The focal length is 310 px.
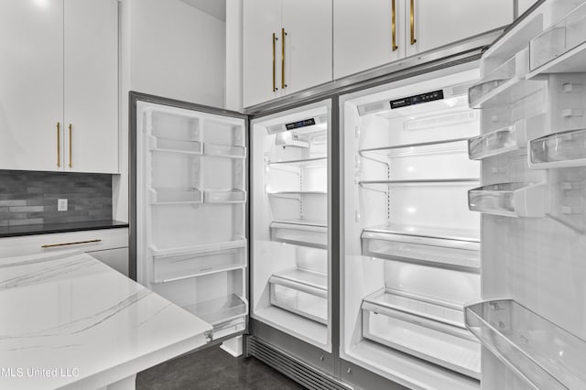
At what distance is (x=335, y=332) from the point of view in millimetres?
1751

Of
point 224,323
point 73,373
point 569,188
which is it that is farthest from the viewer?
point 224,323

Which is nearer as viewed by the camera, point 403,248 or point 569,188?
point 569,188

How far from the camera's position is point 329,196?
1.78 meters

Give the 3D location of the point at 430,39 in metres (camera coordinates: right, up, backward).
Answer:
(0.59, 0.66, -1.32)

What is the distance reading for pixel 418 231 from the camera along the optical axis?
1.70 m

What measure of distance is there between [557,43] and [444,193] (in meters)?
1.27

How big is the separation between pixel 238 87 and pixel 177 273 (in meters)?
1.38

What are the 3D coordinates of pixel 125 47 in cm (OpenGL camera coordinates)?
(-136, 120, -252)

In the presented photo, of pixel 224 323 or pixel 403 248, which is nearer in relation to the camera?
pixel 403 248

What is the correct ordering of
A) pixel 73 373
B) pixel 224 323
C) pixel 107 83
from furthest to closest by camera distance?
pixel 107 83 > pixel 224 323 > pixel 73 373

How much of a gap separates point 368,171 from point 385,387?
3.73 feet

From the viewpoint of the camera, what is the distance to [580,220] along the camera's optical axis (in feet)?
2.16

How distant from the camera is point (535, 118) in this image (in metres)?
0.66

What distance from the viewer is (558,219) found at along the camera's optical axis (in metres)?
0.68

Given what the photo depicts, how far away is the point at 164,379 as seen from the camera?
6.51ft

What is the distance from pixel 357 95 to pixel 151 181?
1281 mm

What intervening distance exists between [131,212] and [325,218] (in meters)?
1.33

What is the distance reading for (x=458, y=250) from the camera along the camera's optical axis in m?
1.42

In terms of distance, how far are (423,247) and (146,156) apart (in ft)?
5.24

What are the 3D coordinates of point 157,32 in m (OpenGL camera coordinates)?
(-1.14, 1.37, -2.61)

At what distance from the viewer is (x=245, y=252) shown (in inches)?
88.5

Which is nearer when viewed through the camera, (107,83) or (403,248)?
(403,248)
